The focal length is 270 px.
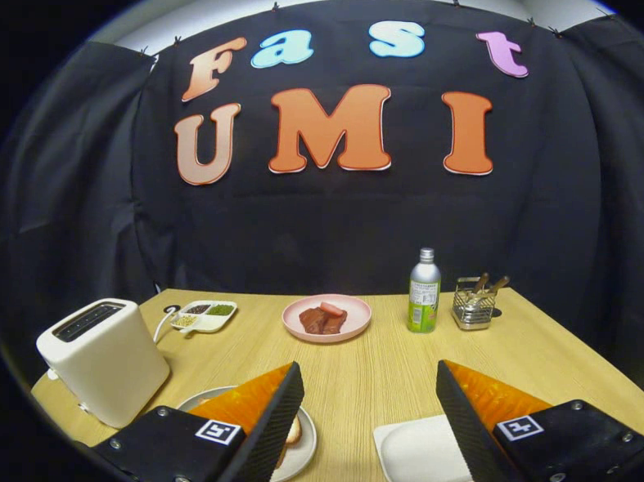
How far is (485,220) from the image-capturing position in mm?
679

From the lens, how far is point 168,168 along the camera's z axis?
3.017 feet

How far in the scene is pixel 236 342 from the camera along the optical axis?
0.498 m

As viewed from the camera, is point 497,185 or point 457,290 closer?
point 457,290

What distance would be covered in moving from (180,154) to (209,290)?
611mm

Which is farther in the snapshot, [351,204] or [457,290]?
[351,204]

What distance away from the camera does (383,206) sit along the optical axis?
2.459 ft

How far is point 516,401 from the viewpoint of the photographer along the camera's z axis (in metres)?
0.068

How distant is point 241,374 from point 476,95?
99.4 cm

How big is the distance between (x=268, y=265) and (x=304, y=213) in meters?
0.233

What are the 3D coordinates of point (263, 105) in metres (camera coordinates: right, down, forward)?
(-0.212, -0.512, 0.773)

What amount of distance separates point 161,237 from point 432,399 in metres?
1.112

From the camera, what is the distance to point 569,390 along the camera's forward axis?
0.693ft

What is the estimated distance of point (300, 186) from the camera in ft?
2.614

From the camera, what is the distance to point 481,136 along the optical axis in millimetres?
626

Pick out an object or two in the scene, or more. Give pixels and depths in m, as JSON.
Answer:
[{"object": "plate", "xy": [305, 450], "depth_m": 0.215}, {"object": "counter", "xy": [362, 361], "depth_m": 0.422}]

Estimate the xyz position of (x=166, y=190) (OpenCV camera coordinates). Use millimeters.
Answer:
(-636, -237, 938)

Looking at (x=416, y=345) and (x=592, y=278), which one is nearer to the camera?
(x=416, y=345)
